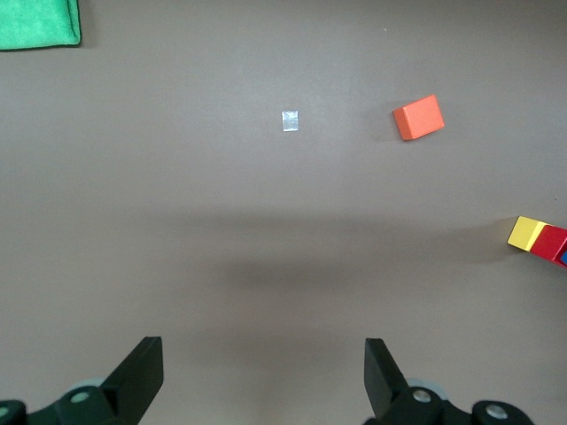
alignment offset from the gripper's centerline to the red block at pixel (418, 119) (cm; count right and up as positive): (20.1, 17.3)
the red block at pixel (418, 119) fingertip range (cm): 43.5
